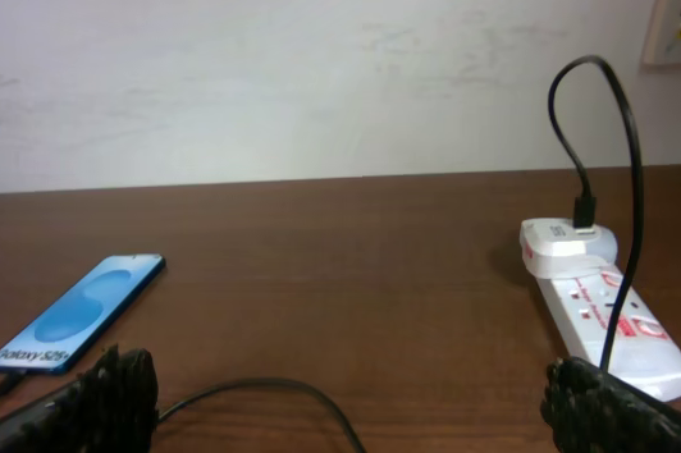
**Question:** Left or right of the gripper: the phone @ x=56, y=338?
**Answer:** left

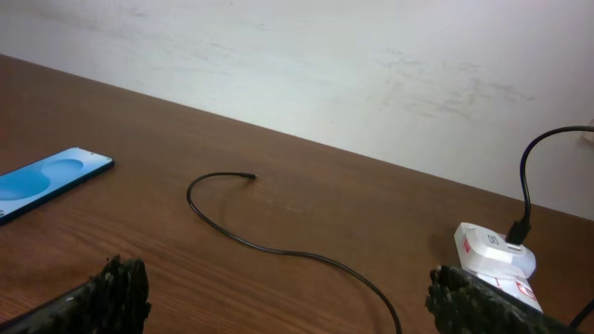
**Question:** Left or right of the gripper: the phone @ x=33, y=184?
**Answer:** left

